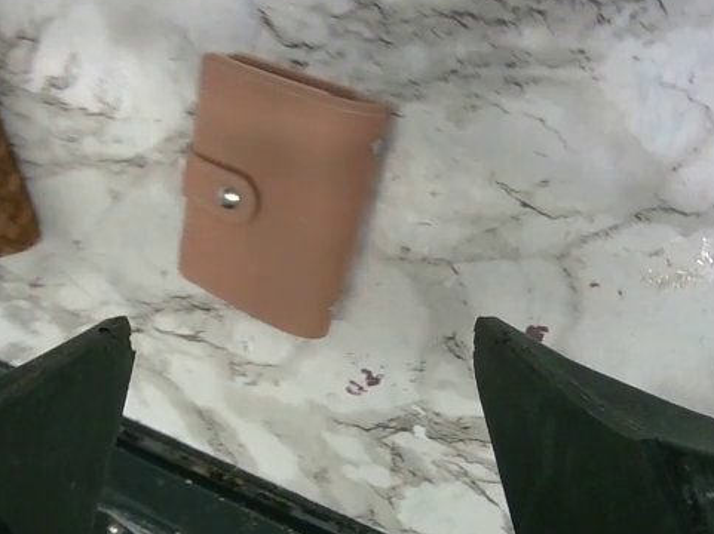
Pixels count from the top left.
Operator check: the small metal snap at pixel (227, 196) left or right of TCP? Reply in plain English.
From what I can see, left.
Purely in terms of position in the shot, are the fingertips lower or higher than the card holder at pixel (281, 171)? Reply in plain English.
In the shot, the fingertips appear lower than the card holder at pixel (281, 171).
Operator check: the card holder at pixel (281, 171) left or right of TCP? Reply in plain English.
From what I can see, left.
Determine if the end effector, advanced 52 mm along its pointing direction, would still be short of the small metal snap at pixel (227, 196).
Yes
